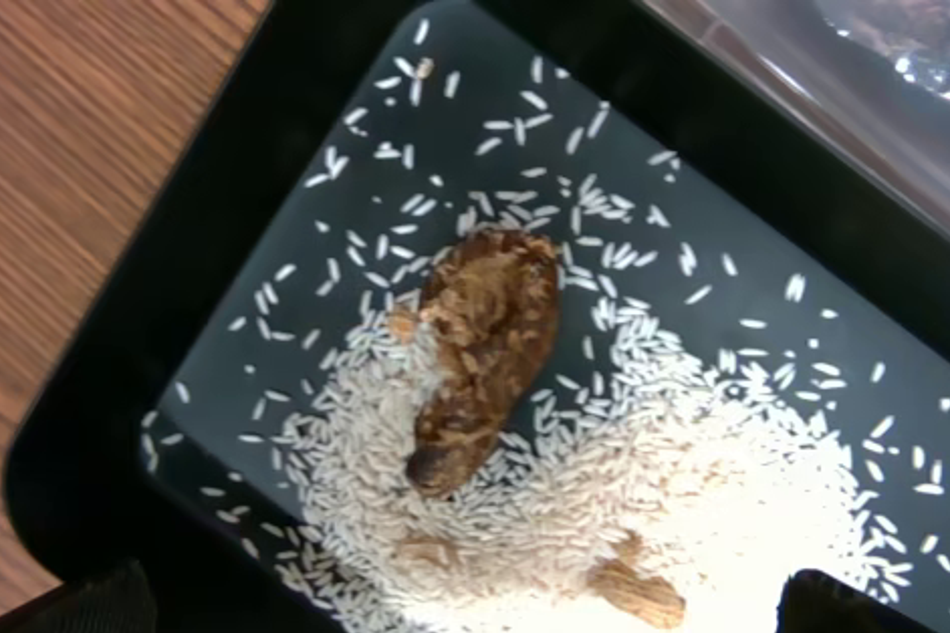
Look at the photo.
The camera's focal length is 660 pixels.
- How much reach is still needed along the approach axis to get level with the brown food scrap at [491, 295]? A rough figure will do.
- ~0.08 meters.
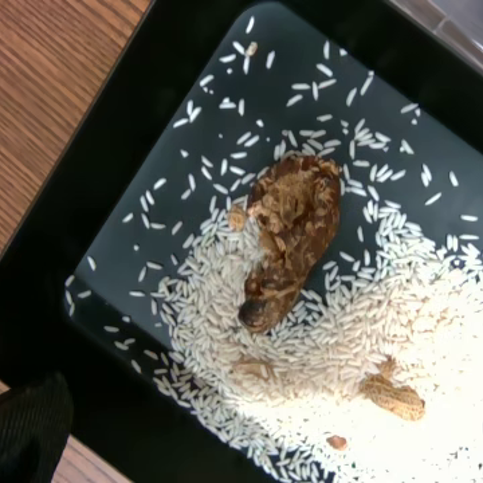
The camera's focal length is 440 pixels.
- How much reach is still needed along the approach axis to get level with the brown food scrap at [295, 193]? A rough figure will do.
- ~0.08 meters.
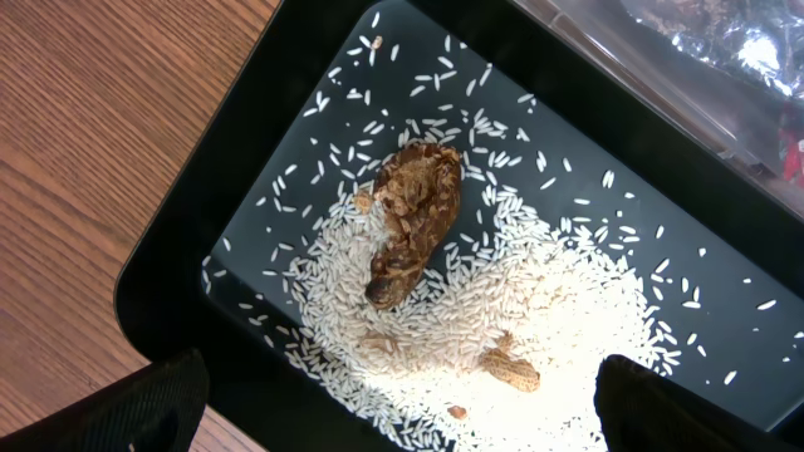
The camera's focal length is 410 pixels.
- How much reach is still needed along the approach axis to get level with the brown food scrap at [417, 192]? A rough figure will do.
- ~0.07 meters.
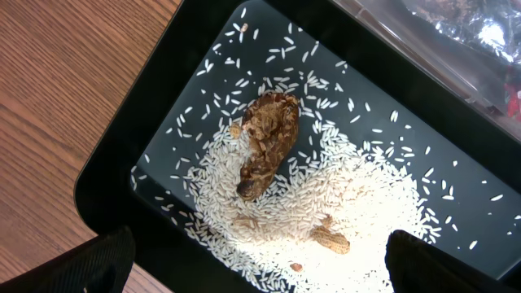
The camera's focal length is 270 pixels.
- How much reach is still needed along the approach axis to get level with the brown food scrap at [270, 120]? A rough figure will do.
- ~0.08 meters.
